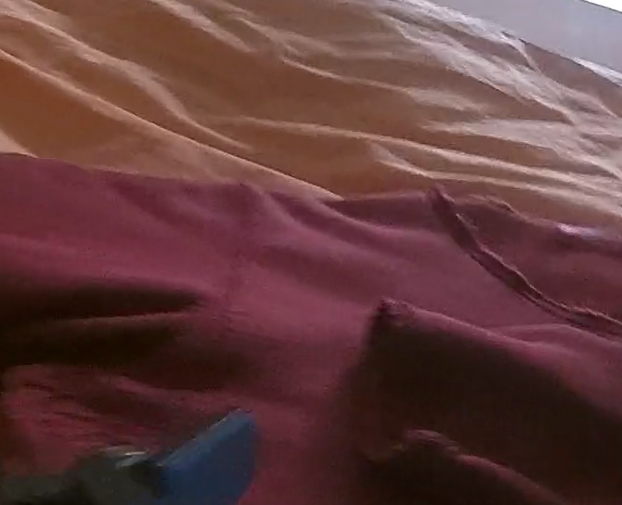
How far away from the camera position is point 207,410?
187 millimetres

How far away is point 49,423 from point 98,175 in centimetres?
14.3

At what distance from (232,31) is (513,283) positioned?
0.306 metres

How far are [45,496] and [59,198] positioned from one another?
182 millimetres

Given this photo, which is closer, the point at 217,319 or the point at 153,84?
the point at 217,319

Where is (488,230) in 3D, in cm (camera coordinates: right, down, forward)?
(8.3, -1.0, 32.0)

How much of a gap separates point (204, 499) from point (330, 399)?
0.084 meters

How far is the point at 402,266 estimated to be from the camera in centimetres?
28.4

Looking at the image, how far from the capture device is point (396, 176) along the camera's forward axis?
0.373 meters

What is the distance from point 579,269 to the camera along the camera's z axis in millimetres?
303

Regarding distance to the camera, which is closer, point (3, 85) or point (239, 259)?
point (239, 259)

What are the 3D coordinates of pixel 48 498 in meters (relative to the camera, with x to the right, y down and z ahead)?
(-0.039, 0.034, 0.091)

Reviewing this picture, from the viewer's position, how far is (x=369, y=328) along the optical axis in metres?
0.229

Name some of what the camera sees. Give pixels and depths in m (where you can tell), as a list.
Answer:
- shirt (541, 341)
- bed (262, 71): 0.453 m

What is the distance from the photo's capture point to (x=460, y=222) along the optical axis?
1.054 feet

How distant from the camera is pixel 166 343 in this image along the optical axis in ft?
0.670

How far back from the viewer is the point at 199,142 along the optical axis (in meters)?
0.387

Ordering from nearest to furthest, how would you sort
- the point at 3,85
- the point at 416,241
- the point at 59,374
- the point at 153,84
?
the point at 59,374
the point at 416,241
the point at 3,85
the point at 153,84
